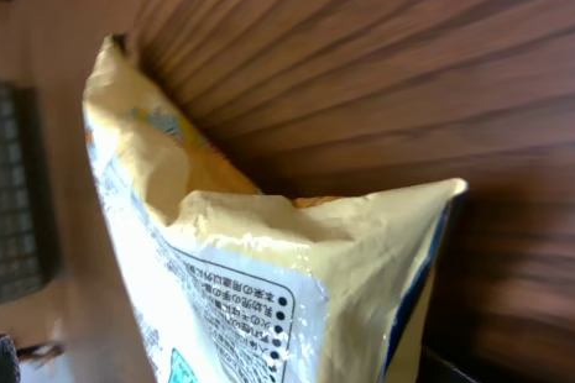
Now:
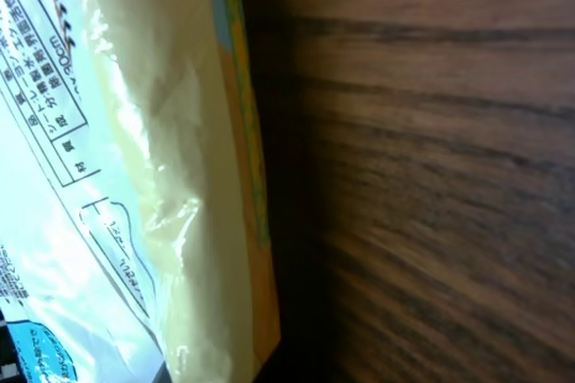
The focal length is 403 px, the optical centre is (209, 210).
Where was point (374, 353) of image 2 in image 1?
on the gripper
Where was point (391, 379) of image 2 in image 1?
on the gripper
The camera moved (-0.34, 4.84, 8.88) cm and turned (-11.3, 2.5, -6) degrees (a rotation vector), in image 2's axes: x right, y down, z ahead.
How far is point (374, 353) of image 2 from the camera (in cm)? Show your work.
Same point in image 1: it moves with the camera, so can't triangulate
Estimated depth: about 6.4 cm
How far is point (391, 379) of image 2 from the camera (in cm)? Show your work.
Same point in image 1: it moves with the camera, so can't triangulate
Estimated depth: about 6.2 cm
